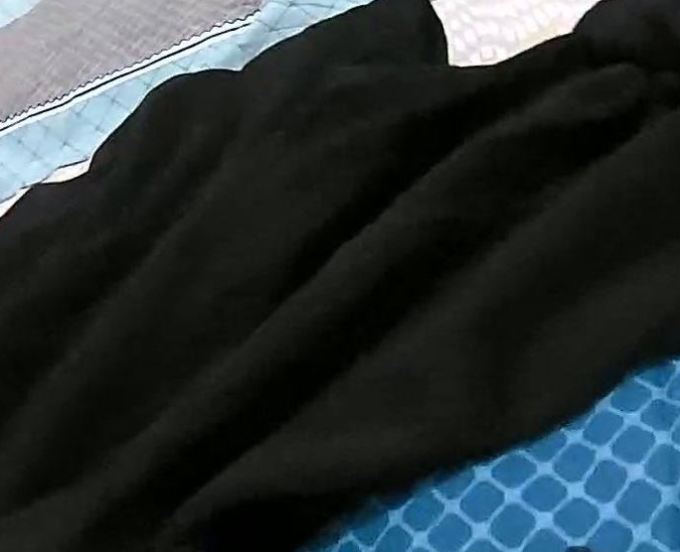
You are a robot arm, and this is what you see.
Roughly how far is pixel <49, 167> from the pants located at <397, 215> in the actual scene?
449 mm

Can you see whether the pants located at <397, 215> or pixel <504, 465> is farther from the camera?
the pants located at <397, 215>

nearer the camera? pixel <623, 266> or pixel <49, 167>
pixel <623, 266>

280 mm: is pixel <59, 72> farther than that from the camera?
yes

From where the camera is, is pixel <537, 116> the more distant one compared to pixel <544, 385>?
yes

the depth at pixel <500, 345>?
194 mm

